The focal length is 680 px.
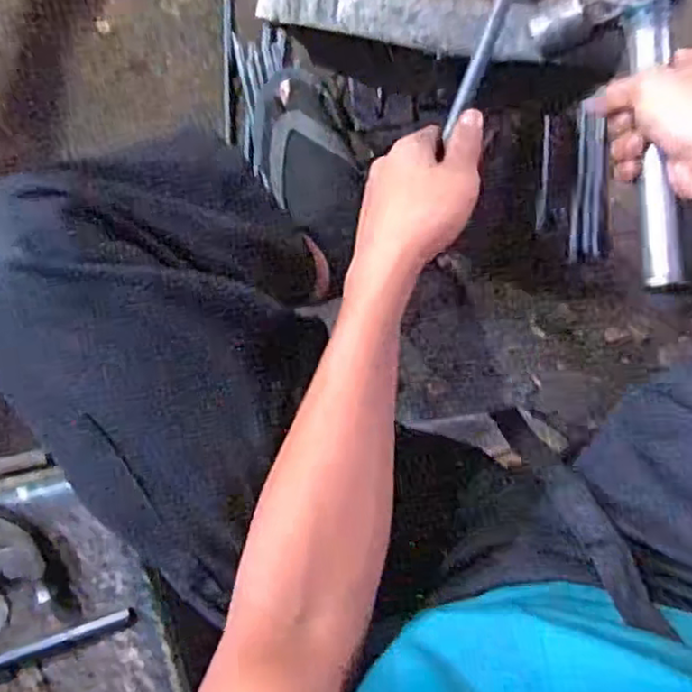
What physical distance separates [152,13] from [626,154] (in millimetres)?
729

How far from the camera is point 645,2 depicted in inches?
19.33

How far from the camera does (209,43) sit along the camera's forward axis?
93.0 cm

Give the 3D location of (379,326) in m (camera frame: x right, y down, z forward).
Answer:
(0.019, -0.012, 0.414)

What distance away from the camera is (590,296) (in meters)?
0.934

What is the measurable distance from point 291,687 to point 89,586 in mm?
315

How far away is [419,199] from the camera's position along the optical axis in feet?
1.437

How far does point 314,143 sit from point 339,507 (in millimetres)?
433

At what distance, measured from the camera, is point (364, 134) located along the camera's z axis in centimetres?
75.3

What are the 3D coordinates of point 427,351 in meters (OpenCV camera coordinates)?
(0.109, 0.008, 0.939)

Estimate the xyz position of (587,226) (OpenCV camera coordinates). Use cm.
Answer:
(31.3, -15.4, 92.2)

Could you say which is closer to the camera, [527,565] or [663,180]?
[527,565]

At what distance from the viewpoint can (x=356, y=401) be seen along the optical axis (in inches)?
15.89

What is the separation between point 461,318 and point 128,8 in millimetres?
632

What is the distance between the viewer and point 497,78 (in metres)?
0.874

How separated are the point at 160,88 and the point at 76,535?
643mm

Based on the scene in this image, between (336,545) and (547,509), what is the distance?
165 mm

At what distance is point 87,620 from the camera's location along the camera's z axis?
22.59 inches

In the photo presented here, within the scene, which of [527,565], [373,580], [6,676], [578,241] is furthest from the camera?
[578,241]

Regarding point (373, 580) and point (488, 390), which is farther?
point (488, 390)

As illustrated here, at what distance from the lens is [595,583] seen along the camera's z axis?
16.18 inches

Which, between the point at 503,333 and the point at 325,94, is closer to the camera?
the point at 325,94

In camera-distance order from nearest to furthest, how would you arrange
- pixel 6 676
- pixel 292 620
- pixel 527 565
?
pixel 292 620 → pixel 527 565 → pixel 6 676
